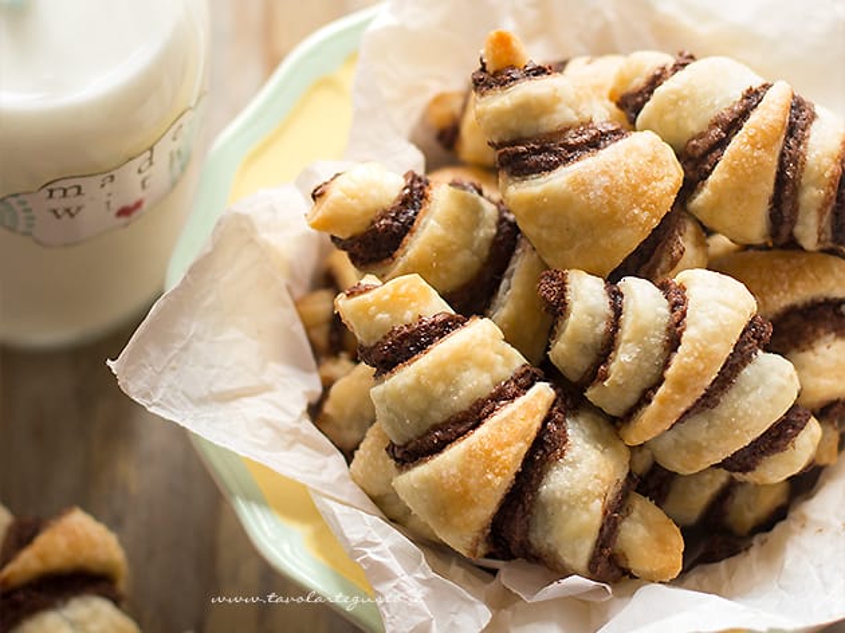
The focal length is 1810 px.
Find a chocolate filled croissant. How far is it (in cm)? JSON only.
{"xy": [498, 444], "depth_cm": 30.6}
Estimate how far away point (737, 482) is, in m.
0.341
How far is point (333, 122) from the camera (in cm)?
39.1
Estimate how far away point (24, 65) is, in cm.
35.2
